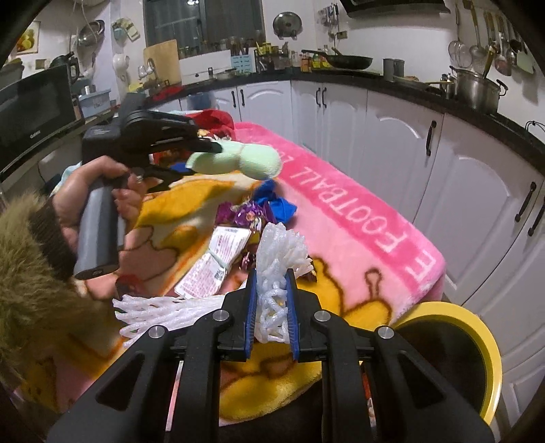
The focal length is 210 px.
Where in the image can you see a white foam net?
(279,252)

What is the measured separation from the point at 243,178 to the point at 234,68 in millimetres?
1750

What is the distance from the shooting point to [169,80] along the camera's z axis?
1.395 meters

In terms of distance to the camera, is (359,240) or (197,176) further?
(197,176)

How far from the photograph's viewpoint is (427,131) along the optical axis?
505 millimetres

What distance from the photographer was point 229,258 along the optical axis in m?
0.215

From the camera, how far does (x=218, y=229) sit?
0.236 meters

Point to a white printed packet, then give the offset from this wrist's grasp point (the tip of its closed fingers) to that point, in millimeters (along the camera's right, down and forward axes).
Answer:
(218,262), offset (-56, 5, 84)

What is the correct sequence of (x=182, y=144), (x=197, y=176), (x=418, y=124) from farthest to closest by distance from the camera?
(x=418, y=124), (x=197, y=176), (x=182, y=144)

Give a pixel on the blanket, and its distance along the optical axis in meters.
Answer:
(358, 218), 0.278 meters

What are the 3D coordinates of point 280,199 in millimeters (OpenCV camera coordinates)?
(13, -33, 279)

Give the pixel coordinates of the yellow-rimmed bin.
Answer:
(477,327)

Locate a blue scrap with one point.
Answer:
(276, 204)

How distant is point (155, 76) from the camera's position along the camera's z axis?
1225 mm

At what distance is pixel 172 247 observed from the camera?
0.859 feet

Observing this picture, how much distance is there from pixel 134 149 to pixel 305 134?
4.795 feet

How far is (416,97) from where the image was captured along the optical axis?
1.572ft

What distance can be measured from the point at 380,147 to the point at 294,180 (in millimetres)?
645

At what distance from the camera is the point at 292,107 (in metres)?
1.438

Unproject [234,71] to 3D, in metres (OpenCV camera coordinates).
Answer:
(-0.321, -1.353, 1.472)

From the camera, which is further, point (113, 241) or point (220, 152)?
point (220, 152)

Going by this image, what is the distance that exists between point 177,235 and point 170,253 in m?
0.034
